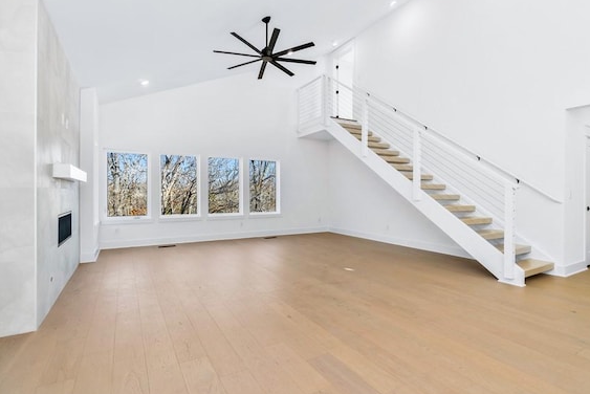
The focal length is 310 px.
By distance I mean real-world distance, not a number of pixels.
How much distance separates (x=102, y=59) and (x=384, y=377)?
189 inches

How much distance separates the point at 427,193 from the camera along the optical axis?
5150mm

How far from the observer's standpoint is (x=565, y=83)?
4.13 m

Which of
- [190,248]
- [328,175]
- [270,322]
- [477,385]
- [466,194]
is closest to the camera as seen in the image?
[477,385]

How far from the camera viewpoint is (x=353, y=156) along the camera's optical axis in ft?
27.0

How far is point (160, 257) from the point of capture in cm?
564

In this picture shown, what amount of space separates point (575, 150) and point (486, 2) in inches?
106

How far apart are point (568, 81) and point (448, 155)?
6.29 ft

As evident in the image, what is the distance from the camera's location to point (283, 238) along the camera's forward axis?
7.77 m

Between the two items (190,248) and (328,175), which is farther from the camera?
(328,175)

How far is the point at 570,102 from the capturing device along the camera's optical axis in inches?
161

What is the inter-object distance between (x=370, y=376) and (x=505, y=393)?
0.75 metres

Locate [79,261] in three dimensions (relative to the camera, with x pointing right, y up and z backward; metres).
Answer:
(-3.44, -1.03, -5.07)

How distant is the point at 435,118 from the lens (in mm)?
5809

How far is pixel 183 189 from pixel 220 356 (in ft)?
18.2

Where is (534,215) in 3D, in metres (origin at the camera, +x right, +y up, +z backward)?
(3.49, -0.26, -4.50)

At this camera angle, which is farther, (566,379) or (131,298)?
(131,298)

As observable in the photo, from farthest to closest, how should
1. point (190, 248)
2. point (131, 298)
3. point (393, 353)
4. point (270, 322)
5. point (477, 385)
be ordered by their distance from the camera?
1. point (190, 248)
2. point (131, 298)
3. point (270, 322)
4. point (393, 353)
5. point (477, 385)

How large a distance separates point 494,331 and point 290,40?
5.77 meters

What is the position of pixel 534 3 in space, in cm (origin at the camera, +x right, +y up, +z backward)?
(341, 274, -436)

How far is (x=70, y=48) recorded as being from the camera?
377 centimetres

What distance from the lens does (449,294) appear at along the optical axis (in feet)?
11.6

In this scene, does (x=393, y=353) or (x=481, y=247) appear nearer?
(x=393, y=353)
